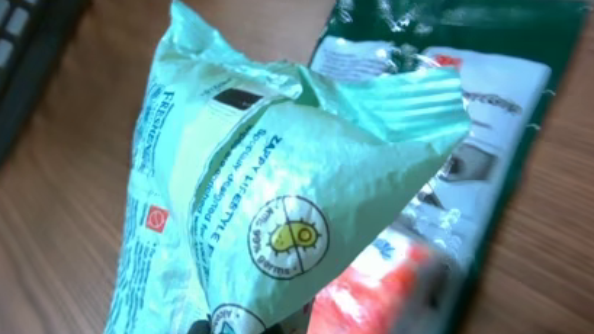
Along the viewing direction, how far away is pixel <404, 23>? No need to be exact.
~0.30 meters
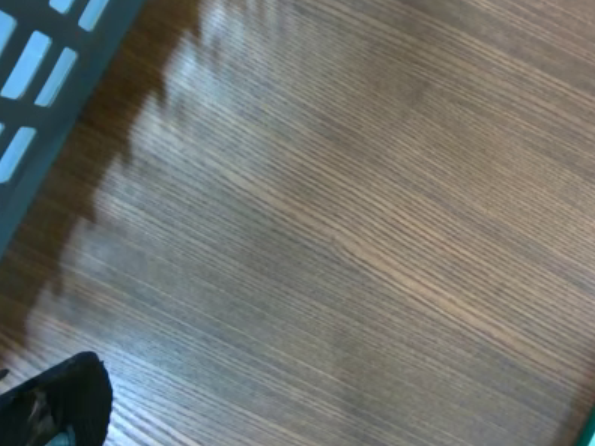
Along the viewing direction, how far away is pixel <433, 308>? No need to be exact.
~0.25 meters
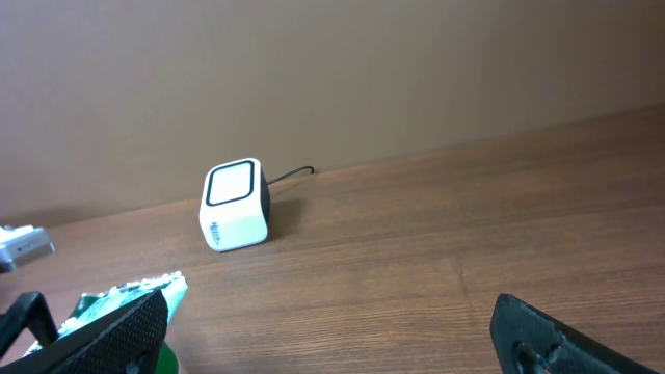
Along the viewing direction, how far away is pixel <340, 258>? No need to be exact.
~0.40 meters
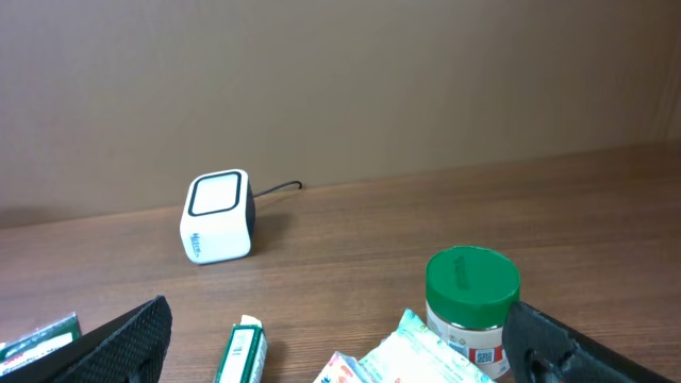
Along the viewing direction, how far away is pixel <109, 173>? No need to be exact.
~0.65 meters
